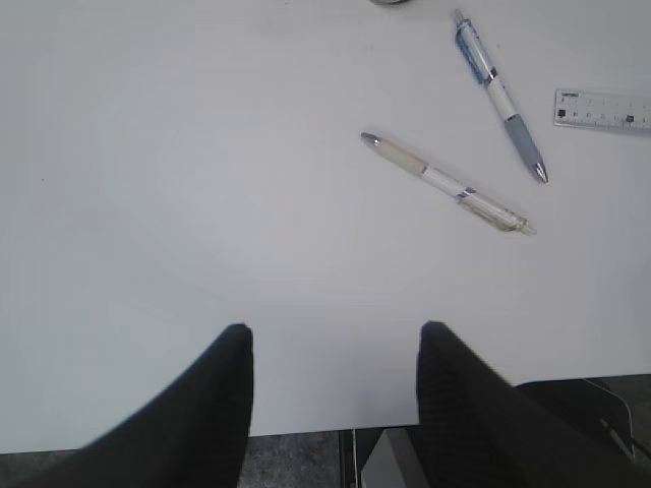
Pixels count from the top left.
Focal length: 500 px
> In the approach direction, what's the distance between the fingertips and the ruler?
~293 mm.
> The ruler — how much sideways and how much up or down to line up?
Right: 212 mm and up: 16 mm.
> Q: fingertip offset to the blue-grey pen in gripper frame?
Right: 104 mm, up: 68 mm and forward: 307 mm.
